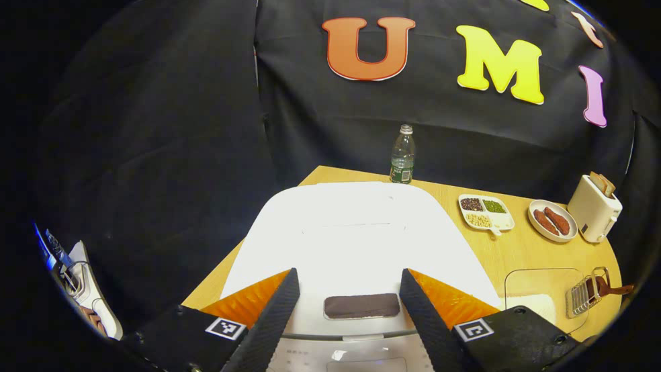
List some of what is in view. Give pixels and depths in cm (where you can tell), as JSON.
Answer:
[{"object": "wooden table", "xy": [522, 252], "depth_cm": 32.4}, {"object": "water bottle", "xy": [402, 154]}, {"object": "white rice cooker", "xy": [361, 232]}, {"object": "wire chopstick holder", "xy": [585, 293]}, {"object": "white toaster", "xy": [594, 208]}]

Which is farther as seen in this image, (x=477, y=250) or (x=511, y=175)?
(x=511, y=175)

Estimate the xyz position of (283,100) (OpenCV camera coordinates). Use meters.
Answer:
(-0.187, -0.368, 0.747)

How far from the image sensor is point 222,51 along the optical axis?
1.695ft

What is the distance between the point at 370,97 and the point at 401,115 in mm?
126

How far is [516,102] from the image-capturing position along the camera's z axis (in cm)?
46.8

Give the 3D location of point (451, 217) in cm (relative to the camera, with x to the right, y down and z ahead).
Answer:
(30.9, 9.2, 48.5)

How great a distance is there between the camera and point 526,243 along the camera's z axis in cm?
34.3

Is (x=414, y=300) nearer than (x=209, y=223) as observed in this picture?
Yes

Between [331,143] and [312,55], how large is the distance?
38.6 centimetres

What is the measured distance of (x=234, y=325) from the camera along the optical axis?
0.068 meters

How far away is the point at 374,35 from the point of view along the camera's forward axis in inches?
21.30

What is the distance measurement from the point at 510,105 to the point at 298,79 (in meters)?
0.755

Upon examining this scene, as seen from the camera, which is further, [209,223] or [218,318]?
[209,223]

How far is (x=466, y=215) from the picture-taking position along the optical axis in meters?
0.468

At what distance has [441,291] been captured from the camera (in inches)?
3.94

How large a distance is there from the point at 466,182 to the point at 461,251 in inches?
25.59

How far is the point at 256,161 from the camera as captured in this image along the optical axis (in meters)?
0.811
